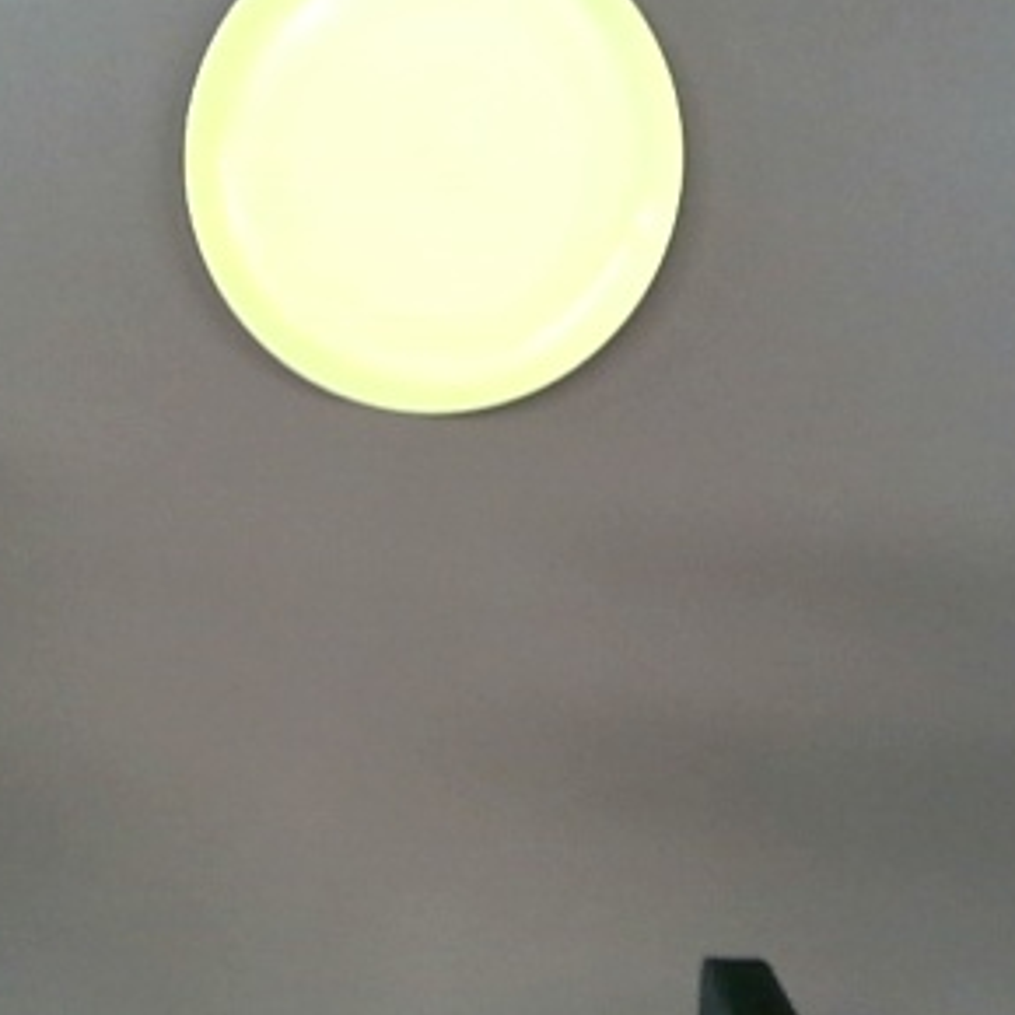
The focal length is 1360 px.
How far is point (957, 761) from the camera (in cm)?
56.6
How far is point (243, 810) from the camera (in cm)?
58.6
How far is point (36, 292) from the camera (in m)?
0.538
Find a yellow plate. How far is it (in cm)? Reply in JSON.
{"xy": [439, 152], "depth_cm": 51.3}
